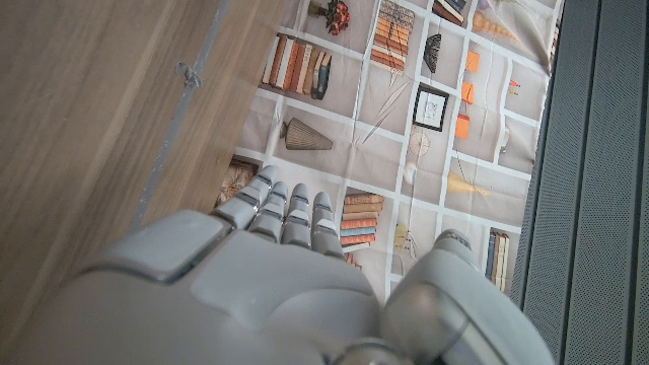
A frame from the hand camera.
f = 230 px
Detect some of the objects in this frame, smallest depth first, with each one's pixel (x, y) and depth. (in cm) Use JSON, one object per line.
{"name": "bookshelf print fabric sheet", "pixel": [430, 111], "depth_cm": 65.4}
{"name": "gray perforated metal panel", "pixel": [548, 282], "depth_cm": 116.5}

